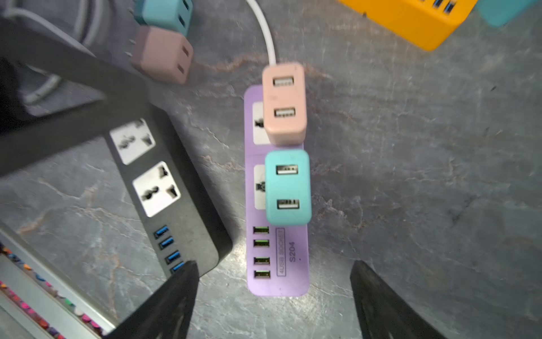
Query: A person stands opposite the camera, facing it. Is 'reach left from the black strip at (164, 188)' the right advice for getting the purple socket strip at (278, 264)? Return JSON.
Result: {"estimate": "yes"}
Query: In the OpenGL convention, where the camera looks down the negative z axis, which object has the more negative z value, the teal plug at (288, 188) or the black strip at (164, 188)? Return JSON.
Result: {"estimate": "the black strip"}
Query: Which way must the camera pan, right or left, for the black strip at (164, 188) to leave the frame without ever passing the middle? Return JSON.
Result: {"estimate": "right"}
